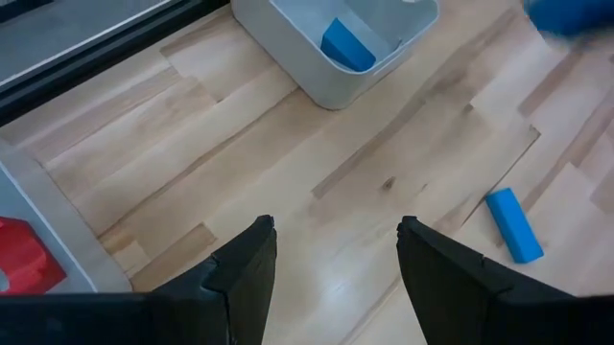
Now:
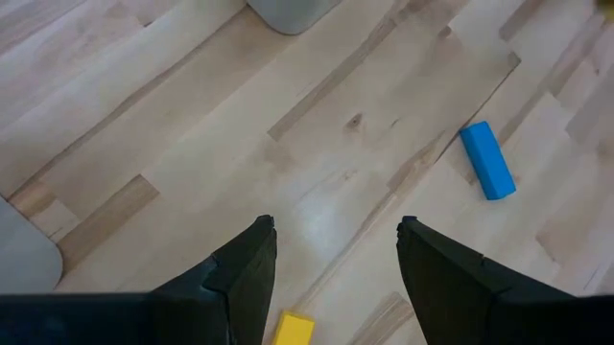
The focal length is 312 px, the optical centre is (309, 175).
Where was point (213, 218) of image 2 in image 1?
hidden
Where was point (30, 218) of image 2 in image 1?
[112, 255]
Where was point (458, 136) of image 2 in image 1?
[483, 201]
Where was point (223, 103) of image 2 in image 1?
[275, 164]
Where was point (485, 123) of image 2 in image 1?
[509, 189]
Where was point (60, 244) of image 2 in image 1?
[133, 280]
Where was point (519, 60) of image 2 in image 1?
[539, 134]
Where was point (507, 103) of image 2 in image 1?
[529, 171]
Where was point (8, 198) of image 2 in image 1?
[98, 236]
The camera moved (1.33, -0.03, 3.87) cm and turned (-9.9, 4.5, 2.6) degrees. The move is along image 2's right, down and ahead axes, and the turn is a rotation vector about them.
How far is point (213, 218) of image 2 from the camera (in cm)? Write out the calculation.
In image 1: hidden, so can't triangulate
Depth ≈ 25.0 cm
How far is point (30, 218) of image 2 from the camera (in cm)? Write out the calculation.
In image 1: (112, 255)
Lens distortion: small
Corrected for the turn = (112, 255) rotated by (9.9, -4.5, -2.6) degrees = (86, 212)
Shift in x = 86 - 30 = 56 px
Pixels from centre = 86 - 309 = -223 px
Depth = (focal length × move right - pixels from centre × move ahead) / shift = (312 × 1.33 - (-223) × 3.87) / 56 = (414.96 - (-863.01)) / 56 = 1277.97 / 56 = 22.8 cm
